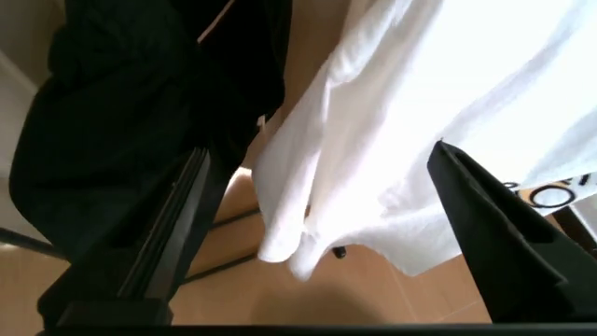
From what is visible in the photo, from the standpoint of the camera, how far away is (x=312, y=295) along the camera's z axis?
3.623ft

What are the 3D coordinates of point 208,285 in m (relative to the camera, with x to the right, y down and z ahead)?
(-0.316, 0.424, 1.092)

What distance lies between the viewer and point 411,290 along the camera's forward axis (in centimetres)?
113.9

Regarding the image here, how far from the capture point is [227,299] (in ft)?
3.532

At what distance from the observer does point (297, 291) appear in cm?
110.6

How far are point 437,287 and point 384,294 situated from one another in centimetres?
21.0

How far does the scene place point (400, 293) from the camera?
44.47 inches

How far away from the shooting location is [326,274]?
3.745 feet

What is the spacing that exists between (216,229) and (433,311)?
2.860ft

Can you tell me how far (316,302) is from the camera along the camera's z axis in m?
1.093

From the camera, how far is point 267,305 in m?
1.076

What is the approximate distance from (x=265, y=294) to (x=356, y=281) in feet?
1.131

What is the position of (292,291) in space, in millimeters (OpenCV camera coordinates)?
(-13, 452, 1104)

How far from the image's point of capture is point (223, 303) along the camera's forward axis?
42.11 inches

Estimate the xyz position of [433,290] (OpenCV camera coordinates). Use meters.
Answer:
(0.523, 0.467, 1.145)
